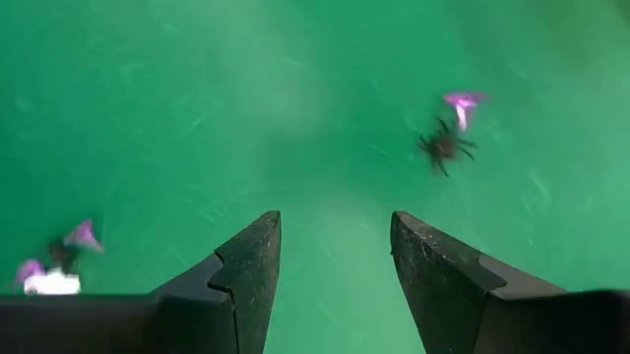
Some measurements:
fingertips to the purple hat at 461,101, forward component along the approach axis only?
~96 mm

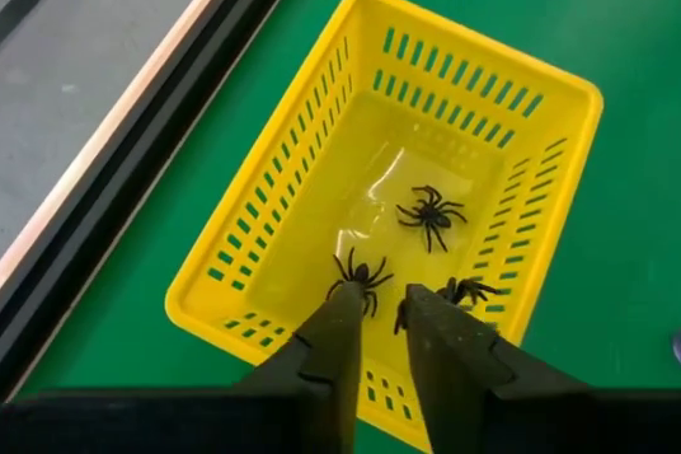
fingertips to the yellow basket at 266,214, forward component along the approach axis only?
~68 mm

